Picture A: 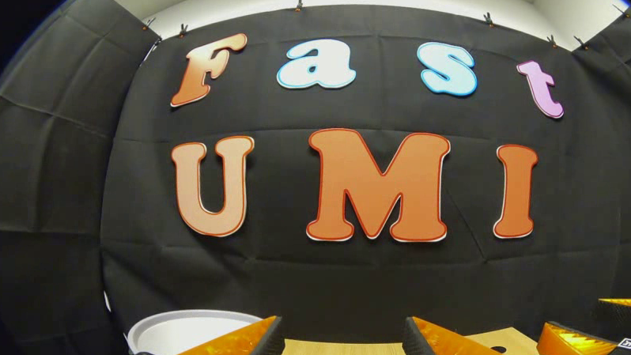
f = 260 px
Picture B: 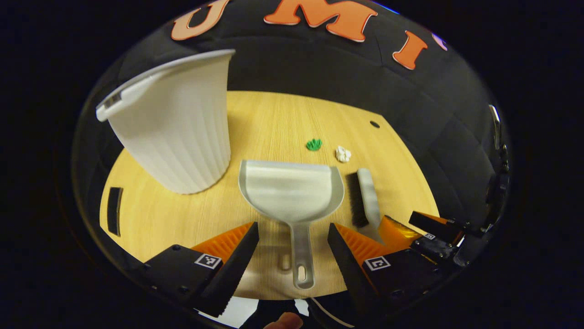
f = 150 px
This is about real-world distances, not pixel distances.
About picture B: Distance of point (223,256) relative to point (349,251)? 9.0 cm
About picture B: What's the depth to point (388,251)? 7.4 cm
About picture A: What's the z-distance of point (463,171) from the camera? 58.1 cm
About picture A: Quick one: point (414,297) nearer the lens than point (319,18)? Yes
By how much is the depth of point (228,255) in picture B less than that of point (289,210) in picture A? 55.5 cm
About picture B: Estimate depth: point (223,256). 7.5 cm
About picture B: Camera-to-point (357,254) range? 8.0 cm
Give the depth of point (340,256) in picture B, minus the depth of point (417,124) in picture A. -52.9 cm
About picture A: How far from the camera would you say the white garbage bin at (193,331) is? 36.2 cm
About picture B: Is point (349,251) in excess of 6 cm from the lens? Yes
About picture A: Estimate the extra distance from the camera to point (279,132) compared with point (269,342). 57.2 cm
